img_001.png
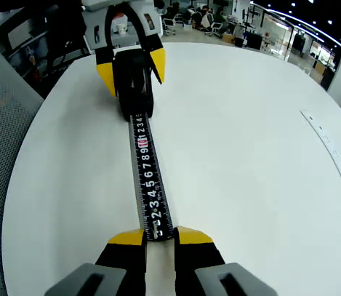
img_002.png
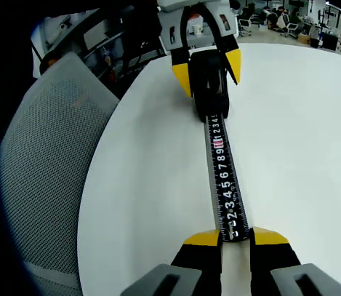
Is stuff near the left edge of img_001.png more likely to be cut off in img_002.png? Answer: No.
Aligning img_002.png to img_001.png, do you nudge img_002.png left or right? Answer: Left.
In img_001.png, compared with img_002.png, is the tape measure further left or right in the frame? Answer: Left.
